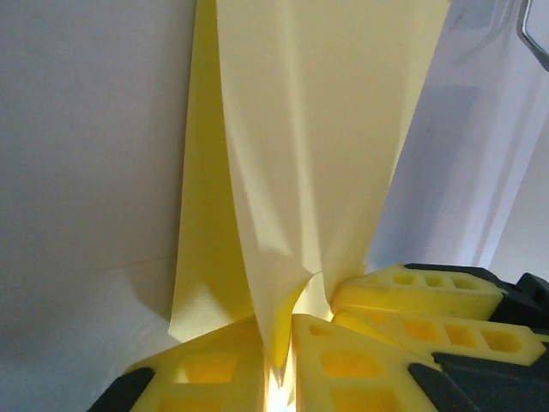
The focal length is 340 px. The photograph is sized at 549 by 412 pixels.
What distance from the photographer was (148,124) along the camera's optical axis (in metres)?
0.060

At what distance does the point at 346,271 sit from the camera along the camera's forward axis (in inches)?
5.46

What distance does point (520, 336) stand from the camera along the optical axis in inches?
4.09

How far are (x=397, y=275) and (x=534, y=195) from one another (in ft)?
1.921

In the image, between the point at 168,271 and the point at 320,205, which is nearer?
the point at 168,271

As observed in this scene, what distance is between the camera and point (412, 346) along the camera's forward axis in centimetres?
10.1

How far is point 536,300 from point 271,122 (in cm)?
13.3

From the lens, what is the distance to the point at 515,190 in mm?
528

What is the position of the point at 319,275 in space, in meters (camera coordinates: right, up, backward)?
(0.016, -0.025, -0.122)

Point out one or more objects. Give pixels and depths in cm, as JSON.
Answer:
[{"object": "paper", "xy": [317, 129], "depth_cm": 9.5}]

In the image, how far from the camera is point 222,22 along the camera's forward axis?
0.063 metres

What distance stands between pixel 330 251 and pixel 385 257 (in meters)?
0.064

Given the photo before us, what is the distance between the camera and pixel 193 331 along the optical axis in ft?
0.275

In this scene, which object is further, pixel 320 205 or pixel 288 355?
pixel 320 205

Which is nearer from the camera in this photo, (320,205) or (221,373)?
(221,373)

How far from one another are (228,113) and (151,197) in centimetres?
2.3

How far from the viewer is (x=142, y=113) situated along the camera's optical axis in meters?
0.059

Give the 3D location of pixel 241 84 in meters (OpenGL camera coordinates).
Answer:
(-0.007, 0.025, -0.070)
